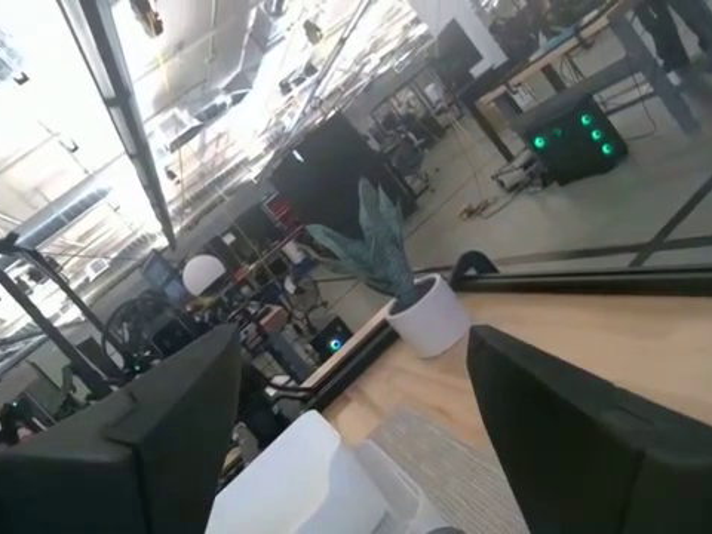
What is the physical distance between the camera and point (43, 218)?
3.955 m

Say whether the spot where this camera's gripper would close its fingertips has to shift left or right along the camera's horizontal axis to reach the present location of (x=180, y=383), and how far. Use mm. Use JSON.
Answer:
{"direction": "left", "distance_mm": 29}

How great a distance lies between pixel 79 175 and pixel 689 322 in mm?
4605

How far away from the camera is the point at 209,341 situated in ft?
0.299

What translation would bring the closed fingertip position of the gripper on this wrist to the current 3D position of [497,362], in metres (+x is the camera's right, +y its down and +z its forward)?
(0.025, 0.001, -0.013)

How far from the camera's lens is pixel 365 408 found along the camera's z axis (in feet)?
2.134

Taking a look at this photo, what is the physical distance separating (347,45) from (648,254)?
10.008 feet

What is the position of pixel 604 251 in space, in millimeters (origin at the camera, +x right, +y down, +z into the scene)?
(1212, -77, 2439)

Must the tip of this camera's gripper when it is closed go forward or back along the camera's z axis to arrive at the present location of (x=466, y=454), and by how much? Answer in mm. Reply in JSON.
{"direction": "forward", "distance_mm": 328}

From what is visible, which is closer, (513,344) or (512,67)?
(513,344)

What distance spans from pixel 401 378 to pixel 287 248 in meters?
3.742

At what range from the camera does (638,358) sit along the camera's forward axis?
40.1 cm

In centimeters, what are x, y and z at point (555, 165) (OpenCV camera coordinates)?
(143.2, -73.6, 356.8)

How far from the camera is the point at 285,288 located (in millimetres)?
4220

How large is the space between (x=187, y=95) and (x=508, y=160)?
280.5cm

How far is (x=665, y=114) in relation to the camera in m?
3.228

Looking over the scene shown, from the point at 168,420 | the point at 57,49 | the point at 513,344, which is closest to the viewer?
the point at 168,420

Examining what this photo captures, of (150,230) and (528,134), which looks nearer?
(528,134)

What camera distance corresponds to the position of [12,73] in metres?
2.199

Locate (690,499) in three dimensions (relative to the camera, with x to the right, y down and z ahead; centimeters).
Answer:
(3.6, 2.5, 5.5)

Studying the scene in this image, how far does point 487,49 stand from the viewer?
143.93 inches

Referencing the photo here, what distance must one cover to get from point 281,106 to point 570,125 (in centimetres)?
247.1

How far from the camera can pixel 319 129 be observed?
437.0 cm

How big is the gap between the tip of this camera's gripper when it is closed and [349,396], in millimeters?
637

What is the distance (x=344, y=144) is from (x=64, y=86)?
231.5 cm

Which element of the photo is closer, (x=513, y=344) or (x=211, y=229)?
(x=513, y=344)

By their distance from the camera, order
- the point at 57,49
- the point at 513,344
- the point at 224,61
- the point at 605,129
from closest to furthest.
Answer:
the point at 513,344 < the point at 57,49 < the point at 605,129 < the point at 224,61
